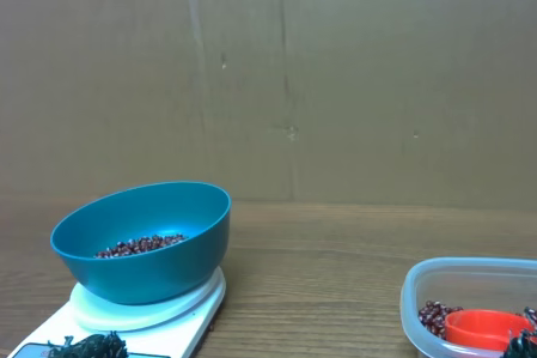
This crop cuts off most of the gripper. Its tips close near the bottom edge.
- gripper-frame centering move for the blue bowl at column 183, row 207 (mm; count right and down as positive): (-158, 113)
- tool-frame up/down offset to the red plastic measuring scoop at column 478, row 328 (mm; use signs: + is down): 138
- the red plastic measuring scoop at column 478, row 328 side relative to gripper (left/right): right
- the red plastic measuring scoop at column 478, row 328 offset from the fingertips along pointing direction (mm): 170
